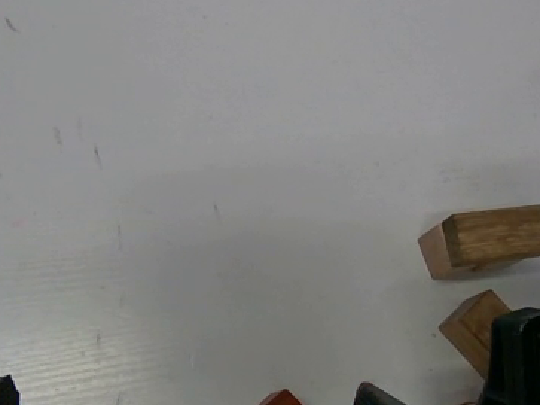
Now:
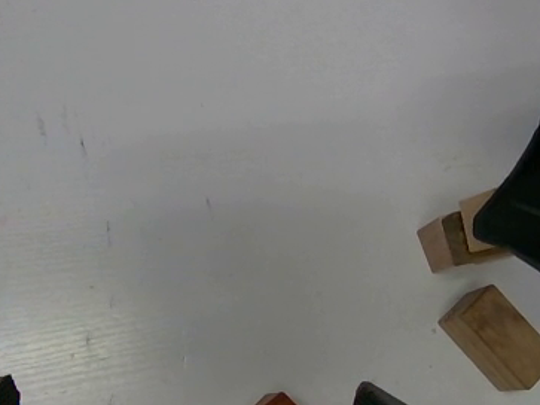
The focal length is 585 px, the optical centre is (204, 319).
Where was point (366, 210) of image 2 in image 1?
[368, 218]
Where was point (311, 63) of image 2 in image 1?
[316, 78]
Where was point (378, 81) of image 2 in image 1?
[380, 96]
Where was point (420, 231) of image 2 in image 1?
[420, 239]
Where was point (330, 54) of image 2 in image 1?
[334, 70]
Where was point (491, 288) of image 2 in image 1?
[489, 292]
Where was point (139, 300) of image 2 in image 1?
[147, 301]
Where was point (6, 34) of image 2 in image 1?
[26, 49]
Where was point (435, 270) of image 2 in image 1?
[435, 276]
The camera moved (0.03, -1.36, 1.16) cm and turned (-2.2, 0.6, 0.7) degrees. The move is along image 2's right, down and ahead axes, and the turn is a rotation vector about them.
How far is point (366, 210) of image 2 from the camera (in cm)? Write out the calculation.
In image 1: (368, 218)
Lens distortion: small
Corrected for the turn = (368, 218) rotated by (2.2, -0.6, -0.7) degrees = (361, 193)
Disparity in y = 193 − 210 = -17 px
Pixels from centre = 193 − 319 = -126 px
Depth = (focal length × move down − pixels from centre × move ahead) ÷ disparity = (585 × (-1.36) − (-126) × 1.16) ÷ (-17) = (-795.6 − (-146.16)) ÷ (-17) = -649.44 ÷ (-17) = 38.2 cm
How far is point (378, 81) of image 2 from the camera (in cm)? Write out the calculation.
In image 1: (380, 96)
Lens distortion: small
Corrected for the turn = (380, 96) rotated by (2.2, -0.6, -0.7) degrees = (373, 68)
Disparity in y = 68 − 81 = -13 px
Pixels from centre = 68 − 319 = -251 px
Depth = (focal length × move down − pixels from centre × move ahead) ÷ disparity = (585 × (-1.36) − (-251) × 1.16) ÷ (-13) = (-795.6 − (-291.16)) ÷ (-13) = -504.44 ÷ (-13) = 38.8 cm
